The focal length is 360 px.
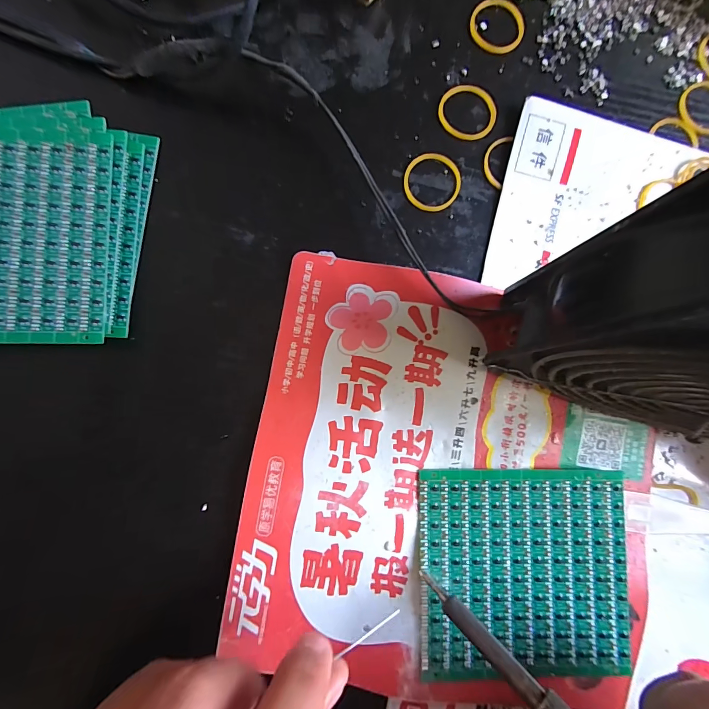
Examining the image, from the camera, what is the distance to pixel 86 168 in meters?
0.16

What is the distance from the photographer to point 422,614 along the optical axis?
0.549ft

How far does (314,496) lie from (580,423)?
13.7cm

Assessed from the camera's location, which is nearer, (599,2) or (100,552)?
(100,552)

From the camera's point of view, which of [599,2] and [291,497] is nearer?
[291,497]

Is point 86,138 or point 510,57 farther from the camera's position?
point 510,57

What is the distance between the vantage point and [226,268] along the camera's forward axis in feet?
0.58

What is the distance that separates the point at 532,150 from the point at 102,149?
208 mm

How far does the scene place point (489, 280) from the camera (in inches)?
7.29

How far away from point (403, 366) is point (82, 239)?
155mm

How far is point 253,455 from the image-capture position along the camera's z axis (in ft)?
0.54

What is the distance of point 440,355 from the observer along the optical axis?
175mm

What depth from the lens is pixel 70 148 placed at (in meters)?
0.16

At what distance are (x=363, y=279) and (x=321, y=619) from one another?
162 mm

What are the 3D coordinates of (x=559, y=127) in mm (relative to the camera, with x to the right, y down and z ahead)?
(107, -119, 188)

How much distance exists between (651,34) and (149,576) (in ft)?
1.26

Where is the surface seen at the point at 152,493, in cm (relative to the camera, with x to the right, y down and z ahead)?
(-9.3, 6.4, 16.5)

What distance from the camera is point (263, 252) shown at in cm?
17.8

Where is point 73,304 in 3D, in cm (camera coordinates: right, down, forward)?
(-12.1, -2.2, 15.5)

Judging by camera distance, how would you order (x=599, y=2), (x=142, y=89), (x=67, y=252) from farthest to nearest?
(x=599, y=2) → (x=142, y=89) → (x=67, y=252)

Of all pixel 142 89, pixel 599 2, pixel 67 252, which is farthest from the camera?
pixel 599 2

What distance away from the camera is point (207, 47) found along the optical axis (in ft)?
0.52

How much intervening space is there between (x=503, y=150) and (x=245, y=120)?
136mm
